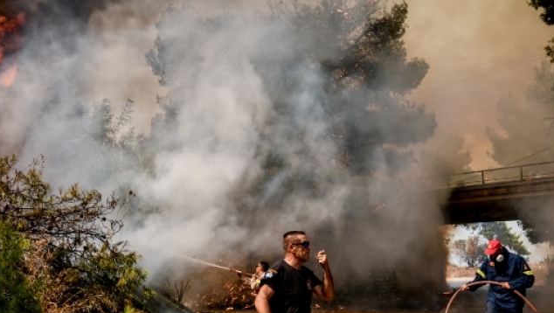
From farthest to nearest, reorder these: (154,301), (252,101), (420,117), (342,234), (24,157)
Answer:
(420,117) → (342,234) → (252,101) → (24,157) → (154,301)

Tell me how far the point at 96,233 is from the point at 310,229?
1344cm

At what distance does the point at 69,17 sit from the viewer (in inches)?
396

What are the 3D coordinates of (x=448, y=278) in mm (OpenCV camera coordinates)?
(28750, 20427, 71560)

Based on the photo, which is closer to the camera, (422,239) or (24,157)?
(24,157)

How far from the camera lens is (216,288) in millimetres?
16557

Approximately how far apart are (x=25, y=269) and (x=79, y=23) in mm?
7289

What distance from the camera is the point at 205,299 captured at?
1627cm

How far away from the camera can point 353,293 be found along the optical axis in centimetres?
1943

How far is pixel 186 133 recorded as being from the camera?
1323 cm

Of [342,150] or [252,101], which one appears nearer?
[252,101]

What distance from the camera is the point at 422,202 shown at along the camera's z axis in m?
20.8

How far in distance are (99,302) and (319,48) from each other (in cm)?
1748

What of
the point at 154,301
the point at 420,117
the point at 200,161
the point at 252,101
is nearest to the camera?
the point at 154,301

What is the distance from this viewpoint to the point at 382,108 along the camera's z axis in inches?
890

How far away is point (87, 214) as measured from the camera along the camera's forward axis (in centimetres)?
551

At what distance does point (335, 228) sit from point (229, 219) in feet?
18.0

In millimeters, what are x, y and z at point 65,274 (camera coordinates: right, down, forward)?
(-2558, 1435, 5069)

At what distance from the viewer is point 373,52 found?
867 inches

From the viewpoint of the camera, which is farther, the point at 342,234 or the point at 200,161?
the point at 342,234

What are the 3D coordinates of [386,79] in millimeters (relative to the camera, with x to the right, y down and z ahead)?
(5778, -4026, 22709)

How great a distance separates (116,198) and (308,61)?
13.2 metres

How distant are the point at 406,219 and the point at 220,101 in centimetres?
1174
